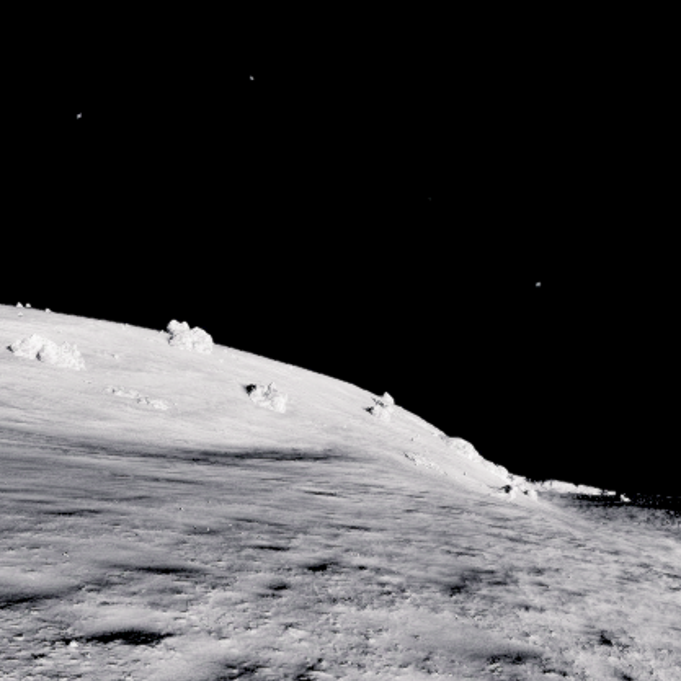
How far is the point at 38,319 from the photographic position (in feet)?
251

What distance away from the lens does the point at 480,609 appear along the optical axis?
6.92 m

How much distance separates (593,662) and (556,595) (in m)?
3.27

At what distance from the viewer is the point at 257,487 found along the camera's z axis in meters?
16.0

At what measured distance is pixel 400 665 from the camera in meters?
4.68

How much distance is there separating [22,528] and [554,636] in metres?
7.13

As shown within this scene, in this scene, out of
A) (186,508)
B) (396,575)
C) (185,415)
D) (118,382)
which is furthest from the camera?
(118,382)

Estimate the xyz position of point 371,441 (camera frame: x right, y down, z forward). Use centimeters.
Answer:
(425, 1351, 6660)

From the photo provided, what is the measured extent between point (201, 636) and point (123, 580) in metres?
1.50

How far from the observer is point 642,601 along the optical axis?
10.1 meters

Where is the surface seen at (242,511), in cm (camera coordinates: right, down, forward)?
(-203, 370, 1103)

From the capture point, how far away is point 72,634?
166 inches

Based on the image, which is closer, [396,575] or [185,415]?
[396,575]

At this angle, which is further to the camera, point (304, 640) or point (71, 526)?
point (71, 526)

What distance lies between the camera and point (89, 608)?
4773 mm

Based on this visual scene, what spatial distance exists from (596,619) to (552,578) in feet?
8.38

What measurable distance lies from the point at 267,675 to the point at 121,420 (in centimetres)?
4398

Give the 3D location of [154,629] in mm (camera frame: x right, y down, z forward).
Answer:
(-1611, 2562, 4564)

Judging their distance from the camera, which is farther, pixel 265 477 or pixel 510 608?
pixel 265 477

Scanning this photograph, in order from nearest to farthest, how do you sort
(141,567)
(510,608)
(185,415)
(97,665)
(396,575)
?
(97,665) → (141,567) → (510,608) → (396,575) → (185,415)

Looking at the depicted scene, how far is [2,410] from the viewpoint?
36836mm

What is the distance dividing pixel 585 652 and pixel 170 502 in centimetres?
819

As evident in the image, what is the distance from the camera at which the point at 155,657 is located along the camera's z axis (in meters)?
4.06
